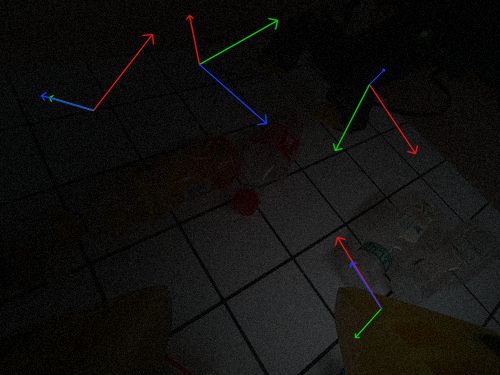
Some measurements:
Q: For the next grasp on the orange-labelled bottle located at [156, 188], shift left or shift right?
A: Should be left.
